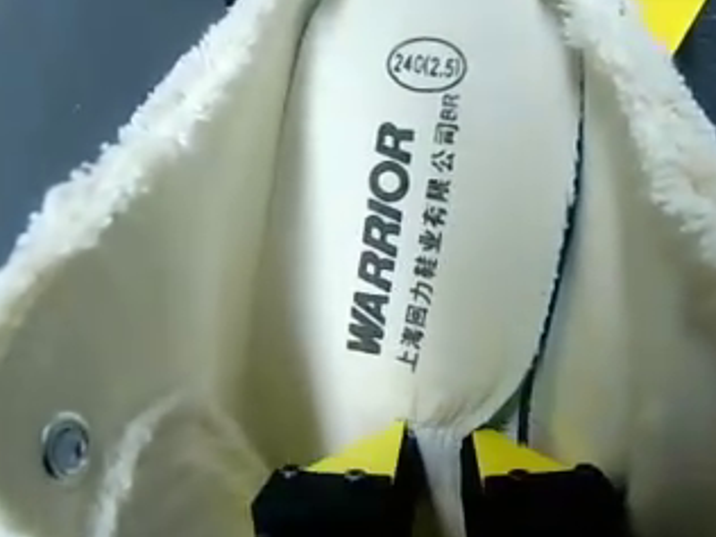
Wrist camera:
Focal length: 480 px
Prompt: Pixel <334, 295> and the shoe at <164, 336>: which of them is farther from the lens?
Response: Pixel <334, 295>.

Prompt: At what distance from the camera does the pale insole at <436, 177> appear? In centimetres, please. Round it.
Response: 9 centimetres.

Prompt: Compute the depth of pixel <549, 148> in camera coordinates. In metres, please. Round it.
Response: 0.08 metres.

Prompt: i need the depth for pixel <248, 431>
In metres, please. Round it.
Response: 0.10 metres.

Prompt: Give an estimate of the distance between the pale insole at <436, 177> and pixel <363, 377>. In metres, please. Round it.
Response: 0.05 metres.

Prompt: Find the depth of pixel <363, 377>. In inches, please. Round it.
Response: 4 inches.

